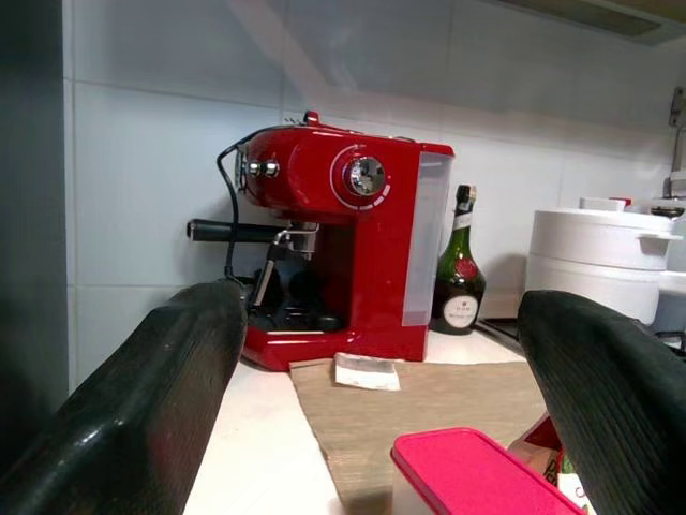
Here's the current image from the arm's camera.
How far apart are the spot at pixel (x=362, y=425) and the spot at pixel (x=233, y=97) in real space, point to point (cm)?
About 48.9 centimetres
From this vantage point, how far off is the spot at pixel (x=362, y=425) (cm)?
About 38.8 centimetres
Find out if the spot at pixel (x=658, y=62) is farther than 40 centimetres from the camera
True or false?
True
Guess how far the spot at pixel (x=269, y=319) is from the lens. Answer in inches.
About 21.0 inches
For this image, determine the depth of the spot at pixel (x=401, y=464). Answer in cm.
About 23.1 centimetres
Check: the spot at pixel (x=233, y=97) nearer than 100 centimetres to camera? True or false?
True
